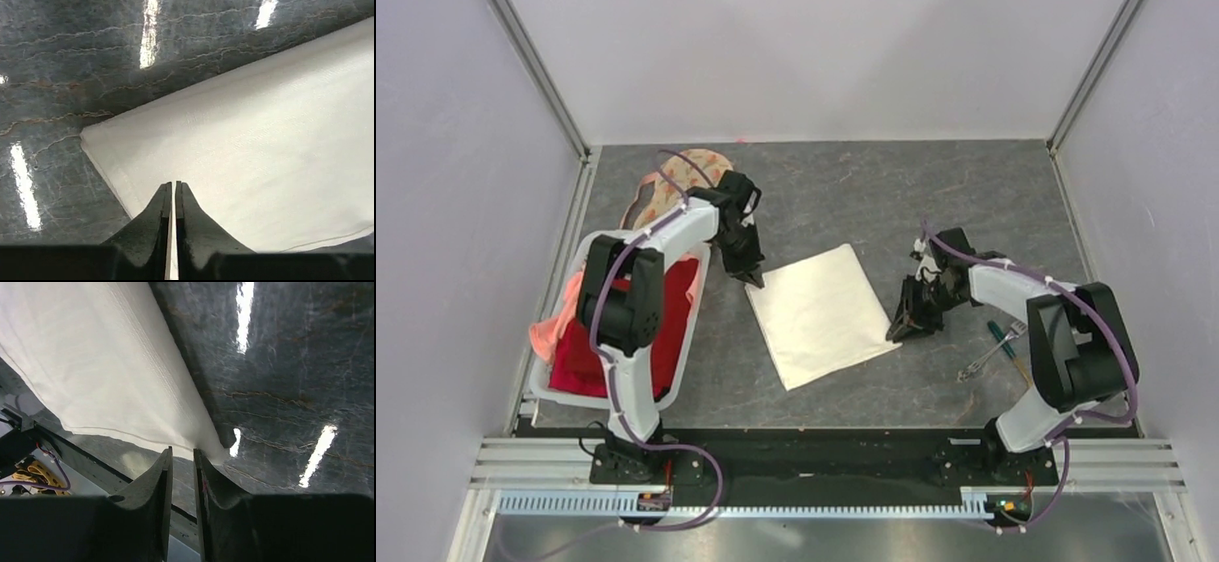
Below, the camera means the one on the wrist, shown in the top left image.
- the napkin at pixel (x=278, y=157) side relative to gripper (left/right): right
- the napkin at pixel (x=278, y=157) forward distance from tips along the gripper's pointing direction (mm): 48
